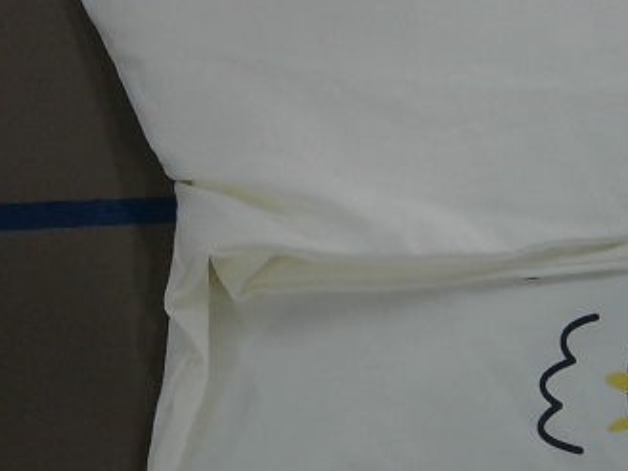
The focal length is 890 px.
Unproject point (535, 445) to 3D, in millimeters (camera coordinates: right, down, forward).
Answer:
(82, 78, 329)

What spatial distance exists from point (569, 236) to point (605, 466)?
8.8cm

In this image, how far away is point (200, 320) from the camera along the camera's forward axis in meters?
0.318

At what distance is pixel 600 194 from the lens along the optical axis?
0.356 metres

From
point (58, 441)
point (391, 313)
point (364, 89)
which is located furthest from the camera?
point (364, 89)

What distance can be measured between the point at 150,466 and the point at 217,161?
11.1cm

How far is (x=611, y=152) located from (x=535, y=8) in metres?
0.071

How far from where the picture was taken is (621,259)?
350 mm

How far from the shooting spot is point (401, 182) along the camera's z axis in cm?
34.5

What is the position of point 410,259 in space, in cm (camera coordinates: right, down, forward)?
(3.7, 0.9, 33.5)

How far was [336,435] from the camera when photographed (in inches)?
12.56

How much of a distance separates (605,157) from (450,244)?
0.079 metres

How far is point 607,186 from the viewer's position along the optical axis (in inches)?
14.09

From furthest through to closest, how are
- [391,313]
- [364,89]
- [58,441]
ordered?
1. [364,89]
2. [391,313]
3. [58,441]

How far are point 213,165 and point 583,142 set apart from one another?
152 mm

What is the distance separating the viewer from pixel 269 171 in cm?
33.5

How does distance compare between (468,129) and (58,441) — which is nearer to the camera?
(58,441)

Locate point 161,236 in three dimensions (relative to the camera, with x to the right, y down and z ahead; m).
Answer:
(-0.056, 0.000, 0.331)

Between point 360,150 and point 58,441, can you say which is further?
point 360,150

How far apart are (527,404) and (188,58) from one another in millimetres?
186

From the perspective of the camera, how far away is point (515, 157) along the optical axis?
1.168 feet

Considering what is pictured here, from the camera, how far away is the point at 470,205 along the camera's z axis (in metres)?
0.346
